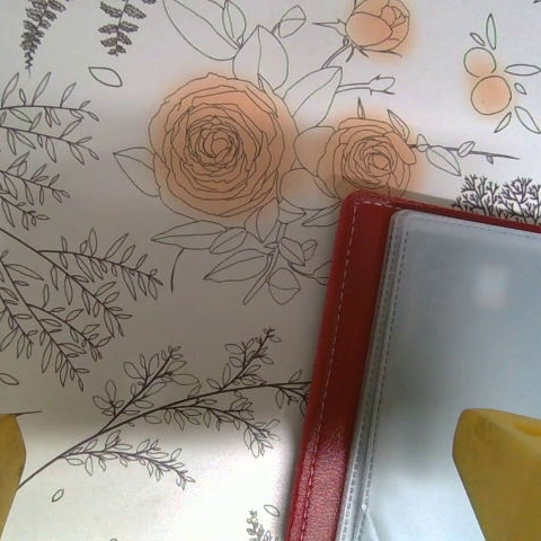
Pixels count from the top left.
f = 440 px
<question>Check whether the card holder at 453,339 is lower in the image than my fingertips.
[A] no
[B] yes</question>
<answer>A</answer>
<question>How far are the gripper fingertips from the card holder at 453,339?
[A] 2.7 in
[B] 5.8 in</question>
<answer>A</answer>
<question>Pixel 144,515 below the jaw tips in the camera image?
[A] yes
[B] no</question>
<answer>A</answer>
